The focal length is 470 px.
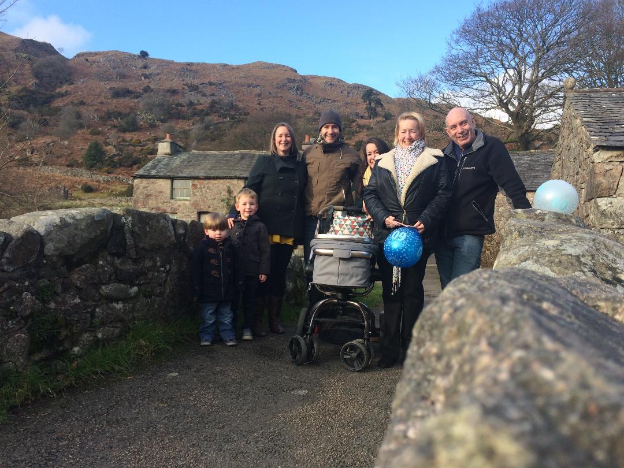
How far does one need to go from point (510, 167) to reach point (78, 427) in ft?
11.8

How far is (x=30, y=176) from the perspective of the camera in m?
9.32

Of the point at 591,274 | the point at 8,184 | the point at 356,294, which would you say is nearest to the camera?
the point at 591,274

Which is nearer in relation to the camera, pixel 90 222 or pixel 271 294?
pixel 90 222

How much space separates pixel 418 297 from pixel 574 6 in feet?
93.2

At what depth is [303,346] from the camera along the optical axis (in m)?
4.18

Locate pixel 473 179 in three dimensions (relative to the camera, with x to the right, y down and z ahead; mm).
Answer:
(1334, -451, 3906)

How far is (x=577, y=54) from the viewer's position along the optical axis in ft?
83.8

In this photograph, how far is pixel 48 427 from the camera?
2873 mm

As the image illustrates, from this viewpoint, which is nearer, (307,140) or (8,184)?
(8,184)

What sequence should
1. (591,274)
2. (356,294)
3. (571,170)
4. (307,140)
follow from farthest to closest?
(307,140), (571,170), (356,294), (591,274)

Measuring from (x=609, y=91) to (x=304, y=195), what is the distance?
34.6 feet

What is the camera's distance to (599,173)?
862 centimetres

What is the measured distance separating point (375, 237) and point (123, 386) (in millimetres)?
2301

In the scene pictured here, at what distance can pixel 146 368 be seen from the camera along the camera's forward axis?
3971 millimetres

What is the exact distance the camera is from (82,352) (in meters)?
3.76

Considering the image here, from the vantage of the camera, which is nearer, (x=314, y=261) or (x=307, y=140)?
(x=314, y=261)

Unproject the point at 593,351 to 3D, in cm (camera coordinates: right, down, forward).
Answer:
(45, 19, 76)

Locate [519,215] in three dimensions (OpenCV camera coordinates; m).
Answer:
(1.55, -0.14, 3.53)

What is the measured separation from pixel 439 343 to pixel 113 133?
7770 cm

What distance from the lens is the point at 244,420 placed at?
305cm

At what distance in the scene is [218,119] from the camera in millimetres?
76500

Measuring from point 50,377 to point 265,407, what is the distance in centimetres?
158
